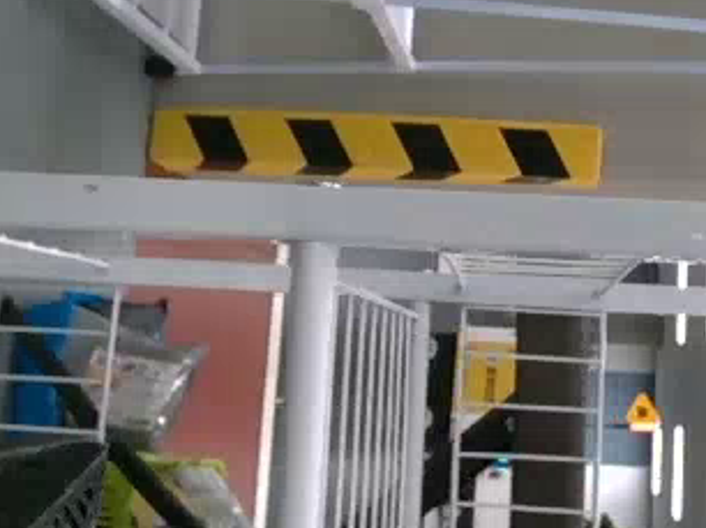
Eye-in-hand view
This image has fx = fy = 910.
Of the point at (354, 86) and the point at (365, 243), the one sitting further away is the point at (354, 86).
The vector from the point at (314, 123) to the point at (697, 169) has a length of 0.66 m.
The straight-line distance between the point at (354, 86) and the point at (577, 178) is 0.43 m.
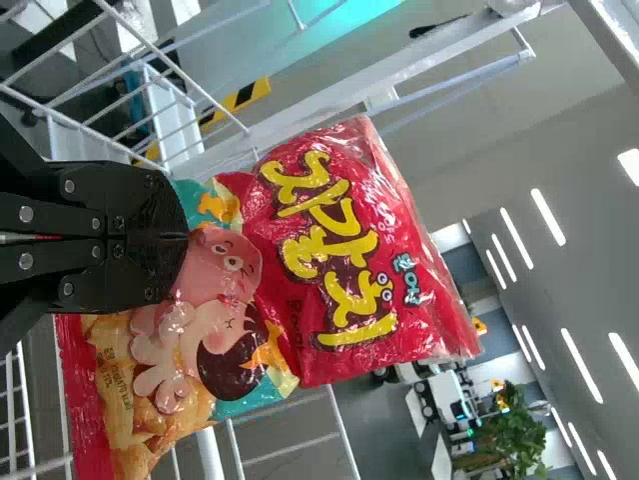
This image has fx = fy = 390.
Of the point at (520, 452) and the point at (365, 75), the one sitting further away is the point at (520, 452).
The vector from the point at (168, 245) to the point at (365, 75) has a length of 0.19 m.
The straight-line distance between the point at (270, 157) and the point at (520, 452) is 8.30 m.
